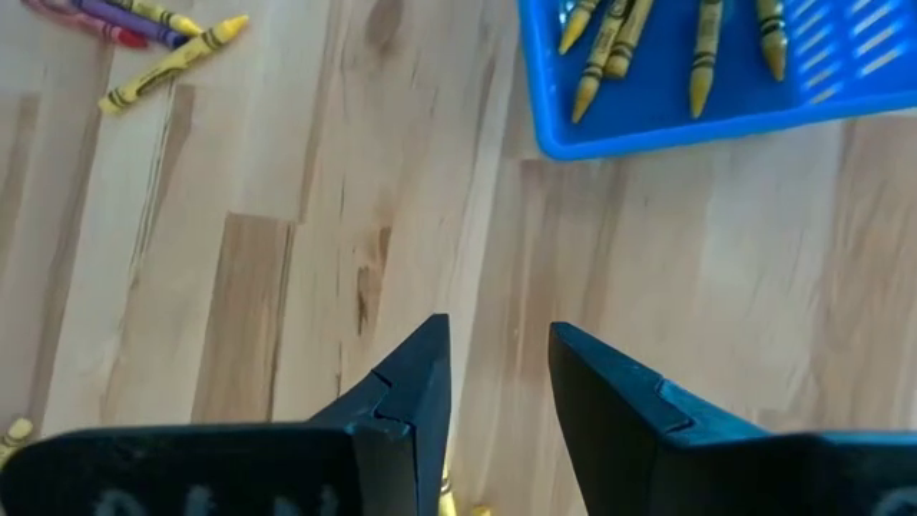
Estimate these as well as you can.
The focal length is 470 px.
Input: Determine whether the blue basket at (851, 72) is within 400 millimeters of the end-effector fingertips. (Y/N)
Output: Y.
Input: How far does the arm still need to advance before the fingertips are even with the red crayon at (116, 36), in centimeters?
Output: Around 17.6 centimeters forward.
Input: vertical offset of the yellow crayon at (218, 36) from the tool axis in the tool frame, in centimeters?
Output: Move 7.9 centimeters up.
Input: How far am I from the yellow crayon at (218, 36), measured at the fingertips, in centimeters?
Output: 22.5 centimeters from the fingertips.
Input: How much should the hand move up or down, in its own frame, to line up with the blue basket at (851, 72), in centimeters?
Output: Shift 6.0 centimeters up.
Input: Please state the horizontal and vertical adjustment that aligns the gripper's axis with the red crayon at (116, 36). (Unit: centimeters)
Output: It's 19.8 centimeters left and 8.1 centimeters up.
